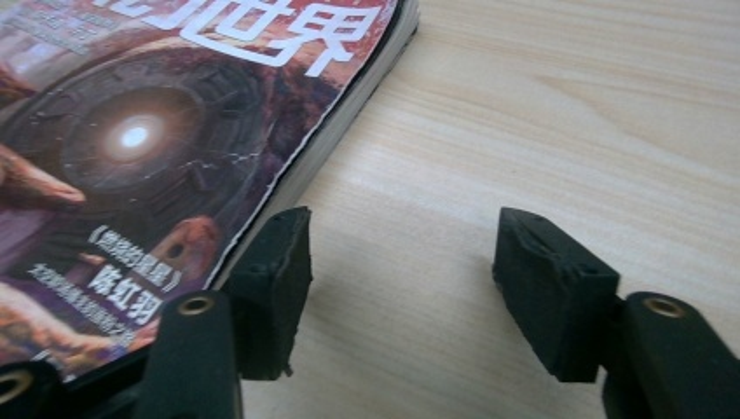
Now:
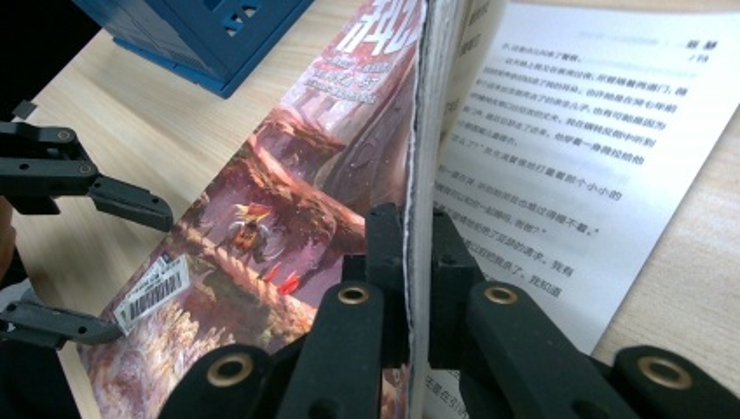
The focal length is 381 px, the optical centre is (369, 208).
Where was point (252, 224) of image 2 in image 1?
out of view
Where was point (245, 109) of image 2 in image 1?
out of view
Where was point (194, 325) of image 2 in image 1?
out of view
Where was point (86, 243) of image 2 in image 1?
out of view
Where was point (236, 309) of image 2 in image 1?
out of view
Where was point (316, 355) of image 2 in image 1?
on the gripper
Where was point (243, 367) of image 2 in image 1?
on the gripper
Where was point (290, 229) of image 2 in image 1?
out of view
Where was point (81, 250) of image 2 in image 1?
out of view
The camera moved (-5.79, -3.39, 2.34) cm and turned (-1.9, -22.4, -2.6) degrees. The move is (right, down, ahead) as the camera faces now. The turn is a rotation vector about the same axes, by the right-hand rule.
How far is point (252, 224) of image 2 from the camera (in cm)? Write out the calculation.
Same point in image 1: out of view, so can't triangulate
Depth: about 18.3 cm
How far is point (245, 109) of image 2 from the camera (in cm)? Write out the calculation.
Same point in image 1: out of view, so can't triangulate
Depth: about 24.0 cm
